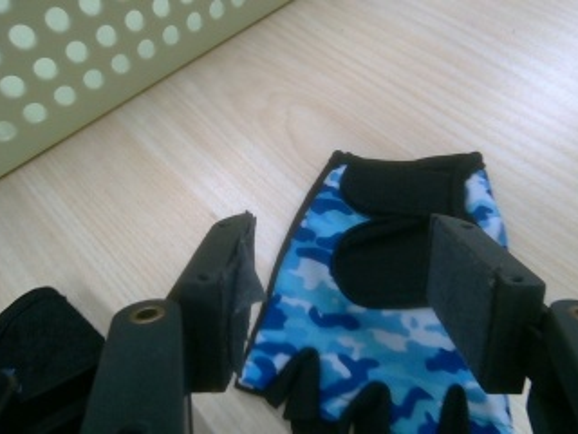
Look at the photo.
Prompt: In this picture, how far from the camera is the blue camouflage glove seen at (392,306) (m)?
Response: 0.139 meters

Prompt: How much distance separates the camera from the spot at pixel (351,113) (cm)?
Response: 19.9 centimeters

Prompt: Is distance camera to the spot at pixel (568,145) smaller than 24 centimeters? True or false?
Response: True

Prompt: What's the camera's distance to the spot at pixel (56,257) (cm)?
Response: 17.0 centimeters

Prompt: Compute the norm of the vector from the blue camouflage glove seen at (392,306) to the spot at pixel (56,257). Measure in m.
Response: 0.140 meters

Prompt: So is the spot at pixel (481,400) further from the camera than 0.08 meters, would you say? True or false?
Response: True

